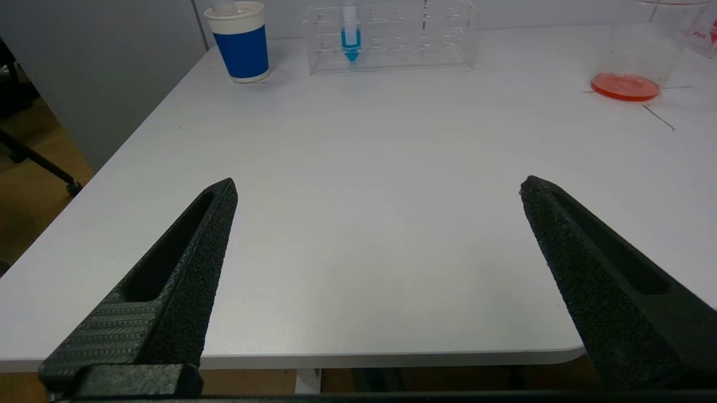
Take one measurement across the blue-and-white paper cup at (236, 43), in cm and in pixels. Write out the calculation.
Physical size ≈ 6.4 cm
Edge pixels: (219, 48), (265, 36)
Size in pixels = √((265 − 219)² + (48 − 36)²) = 48 px
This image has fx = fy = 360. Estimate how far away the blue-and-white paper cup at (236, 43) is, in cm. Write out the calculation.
Depth = focal length × physical size ÷ size in pixels = 360 × 6.4 ÷ 48 = 48.0 cm
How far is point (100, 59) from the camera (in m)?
0.782
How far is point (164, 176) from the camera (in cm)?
35.9
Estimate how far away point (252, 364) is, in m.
0.224
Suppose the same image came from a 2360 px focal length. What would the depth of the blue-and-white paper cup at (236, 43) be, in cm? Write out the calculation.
Depth = focal length × physical size ÷ size in pixels = 2360 × 6.4 ÷ 48 = 314.7 cm
